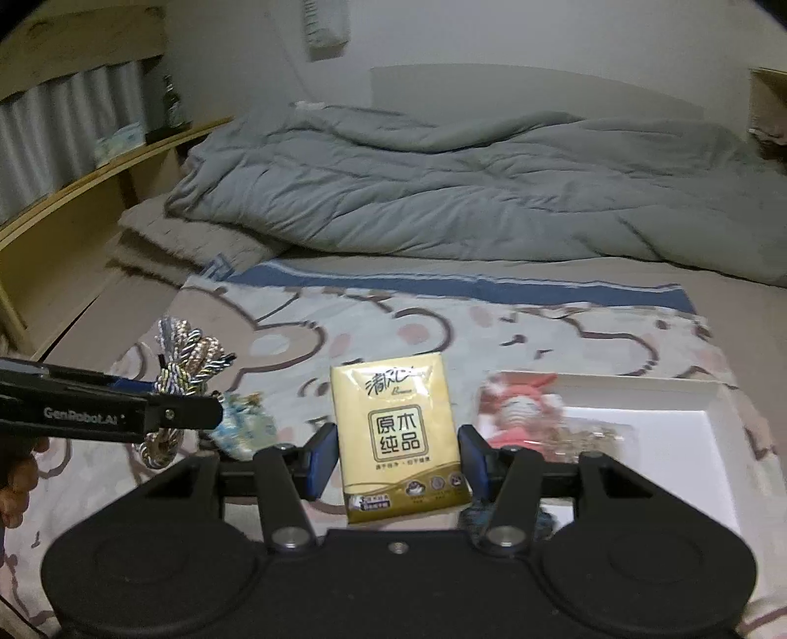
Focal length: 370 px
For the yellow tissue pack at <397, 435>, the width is 4.3 cm.
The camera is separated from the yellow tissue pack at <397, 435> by 13.1 cm.
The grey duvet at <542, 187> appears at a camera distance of 69.4 cm.
